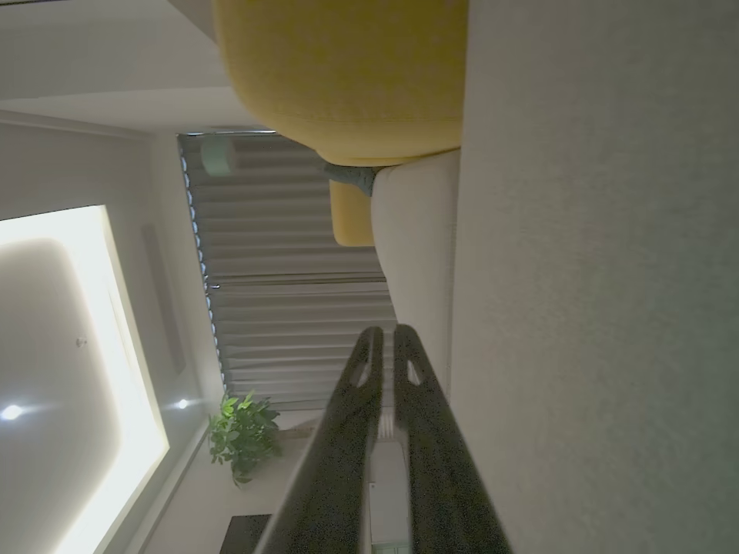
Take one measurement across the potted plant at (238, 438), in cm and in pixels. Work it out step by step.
Physical span: about 75.6 cm
Opposite edges: (213, 461), (272, 409)
Span in the image = sqrt((272 - 213)^2 + (461 - 409)^2) = 79 px
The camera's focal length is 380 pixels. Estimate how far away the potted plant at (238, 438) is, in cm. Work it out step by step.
Depth = focal length * physical span / span in the image = 380 * 75.6 / 79 = 363.6 cm
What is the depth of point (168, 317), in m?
3.78
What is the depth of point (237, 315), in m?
4.08
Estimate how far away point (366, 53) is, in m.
0.47
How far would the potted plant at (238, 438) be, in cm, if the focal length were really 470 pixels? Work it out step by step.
Depth = focal length * physical span / span in the image = 470 * 75.6 / 79 = 449.8 cm
